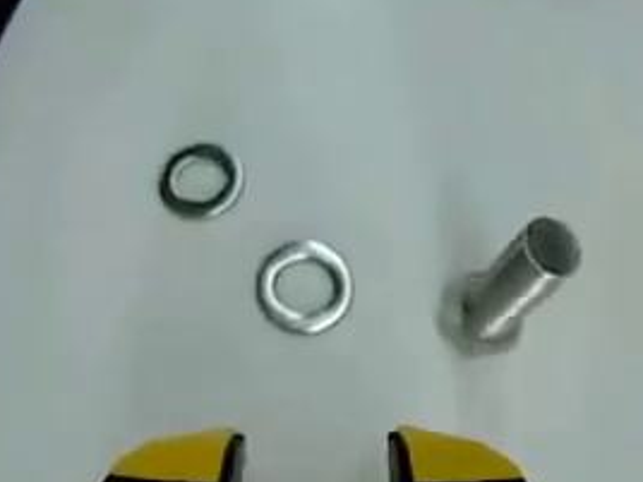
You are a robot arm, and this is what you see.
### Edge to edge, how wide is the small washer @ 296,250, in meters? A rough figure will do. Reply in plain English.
The estimated width of the small washer @ 296,250 is 0.03 m.

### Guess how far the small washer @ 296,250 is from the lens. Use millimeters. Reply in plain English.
The camera is separated from the small washer @ 296,250 by 196 mm.

